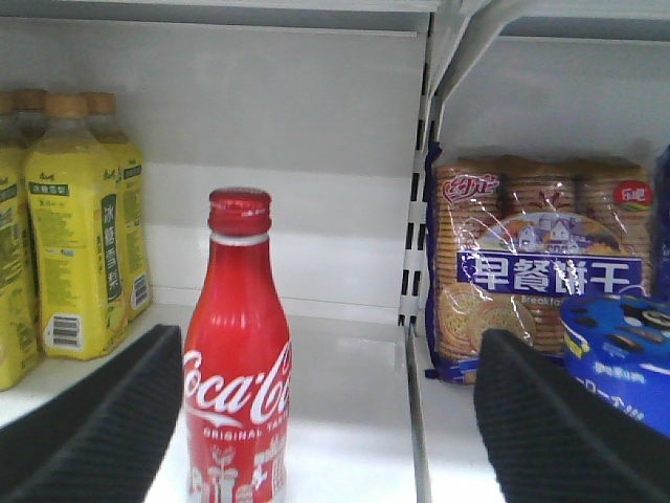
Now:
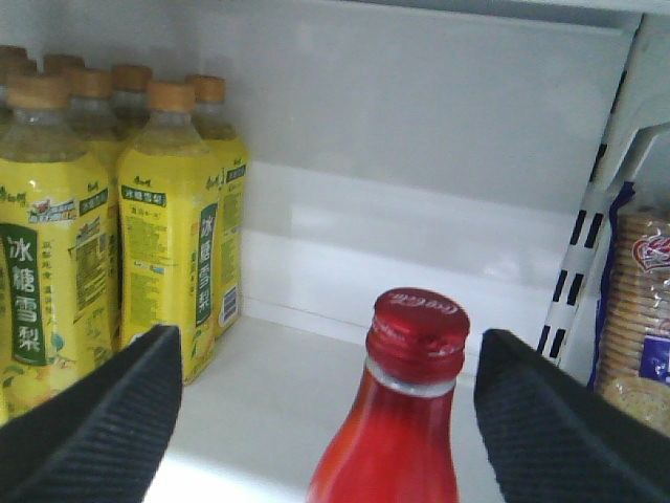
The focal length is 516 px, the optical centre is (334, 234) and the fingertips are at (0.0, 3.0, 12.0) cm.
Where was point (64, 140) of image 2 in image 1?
out of view
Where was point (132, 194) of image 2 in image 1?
[39, 188]
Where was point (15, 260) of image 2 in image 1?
out of view
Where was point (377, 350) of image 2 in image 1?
[215, 222]
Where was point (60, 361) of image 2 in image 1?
out of view
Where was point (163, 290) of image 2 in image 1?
[75, 270]
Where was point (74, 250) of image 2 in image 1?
out of view
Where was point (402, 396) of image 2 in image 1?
[233, 248]
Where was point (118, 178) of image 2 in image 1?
[25, 178]
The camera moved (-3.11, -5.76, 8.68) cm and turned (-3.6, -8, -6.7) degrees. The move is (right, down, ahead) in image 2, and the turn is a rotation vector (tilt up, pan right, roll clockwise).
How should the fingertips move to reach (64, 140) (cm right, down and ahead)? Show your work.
Same point in image 1: out of view, so can't triangulate
Depth by eye ≈ 30.2 cm
Right of the camera = (x - centre x) · depth / focal length = (64 - 334) · 30.2 / 516 = -15.8 cm
Down from the camera = (y - centre y) · depth / focal length = (140 - 234) · 30.2 / 516 = -5.5 cm
Offset = (right, down, depth) - fingertips = (-15.8, -5.5, 30.2) - (0.0, 3.0, 12.0) = (-15.8, -8.5, 18.2) cm
Is that point where the fingertips would close? no
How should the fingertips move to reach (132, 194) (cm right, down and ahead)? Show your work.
Same point in image 1: (39, 188)
Lens distortion: small
With the camera's turn undone = (39, 188) rotated by (3.6, 8, 6.7) degrees = (134, 131)
Disparity in y = 131 - 194 = -63 px
Pixels from centre = 131 - 234 = -103 px
Depth = (focal length · move down - pixels from centre · move ahead) / disparity = (516 · (-5.76) - (-103) · 8.68) / (-63) = (-2972.16 - (-894.04)) / (-63) = -2078.12 / (-63) = 33.0 cm
Right of the camera = (x - centre x) · depth / focal length = (132 - 334) · 33.0 / 516 = -12.9 cm
Down from the camera = (y - centre y) · depth / focal length = (194 - 234) · 33.0 / 516 = -2.6 cm
Offset = (right, down, depth) - fingertips = (-12.9, -2.6, 33.0) - (0.0, 3.0, 12.0) = (-12.9, -5.6, 21.0) cm
Is that point where the fingertips would close? no
